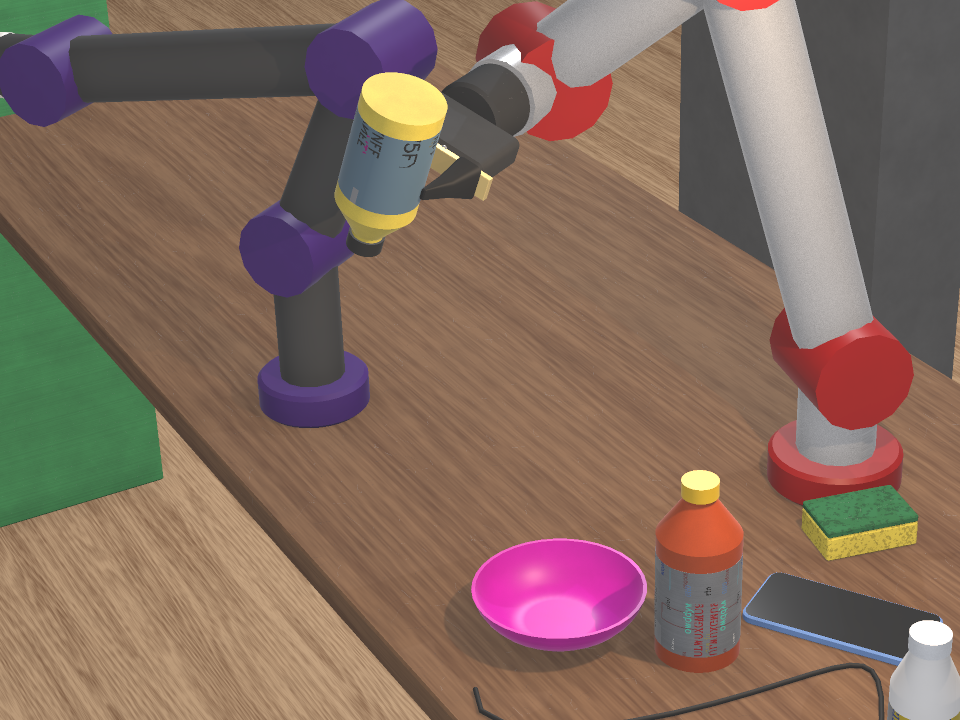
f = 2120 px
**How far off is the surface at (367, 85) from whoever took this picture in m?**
1.6 m

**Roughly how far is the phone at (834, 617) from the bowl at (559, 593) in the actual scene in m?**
0.2 m

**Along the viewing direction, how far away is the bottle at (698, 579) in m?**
1.7 m

